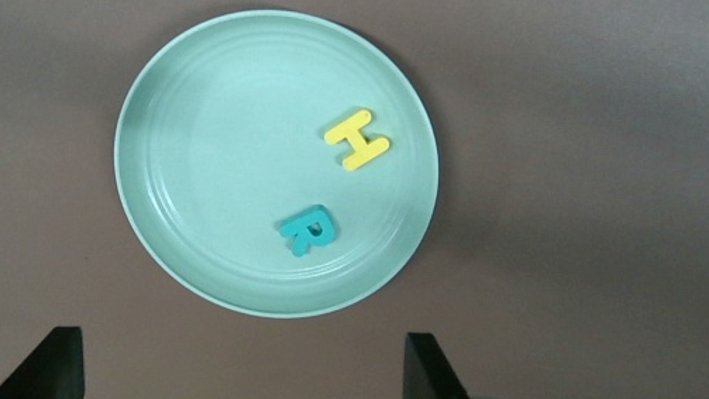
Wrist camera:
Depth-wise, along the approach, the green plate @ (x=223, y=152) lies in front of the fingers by twenty centimetres.
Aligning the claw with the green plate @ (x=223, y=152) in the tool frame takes three centimetres to the left and four centimetres up.
